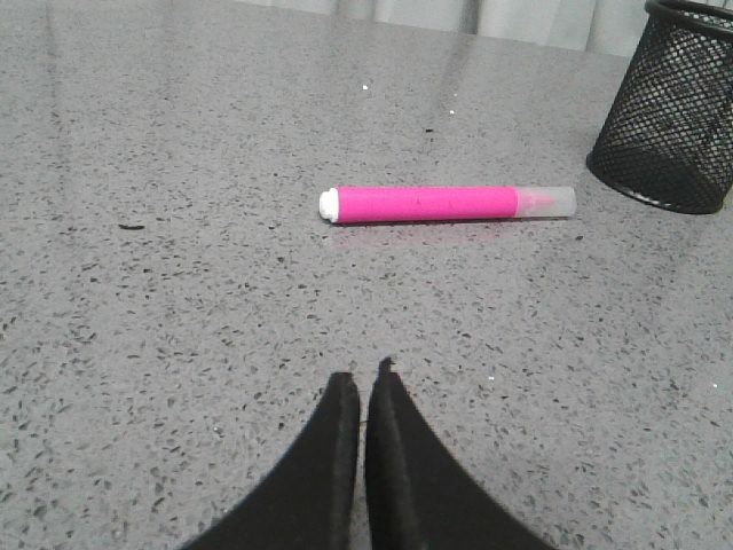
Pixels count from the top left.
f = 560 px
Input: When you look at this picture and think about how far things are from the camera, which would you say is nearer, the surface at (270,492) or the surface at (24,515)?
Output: The surface at (270,492).
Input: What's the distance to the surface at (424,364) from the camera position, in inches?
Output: 7.3 inches.
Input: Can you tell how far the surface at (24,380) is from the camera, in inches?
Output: 6.1 inches.
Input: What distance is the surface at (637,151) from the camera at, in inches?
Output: 12.5 inches.
